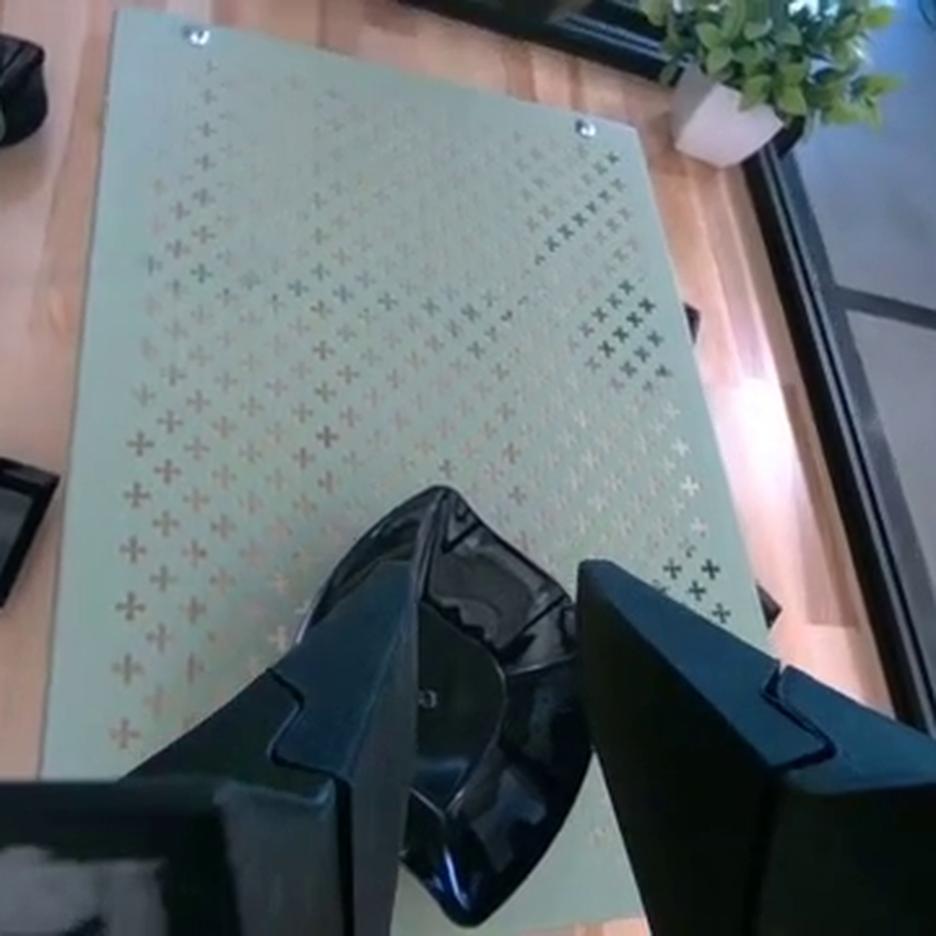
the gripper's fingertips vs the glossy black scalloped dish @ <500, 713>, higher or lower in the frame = Higher.
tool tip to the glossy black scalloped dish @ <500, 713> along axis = 0.09 m.
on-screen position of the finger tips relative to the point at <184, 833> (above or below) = Above.
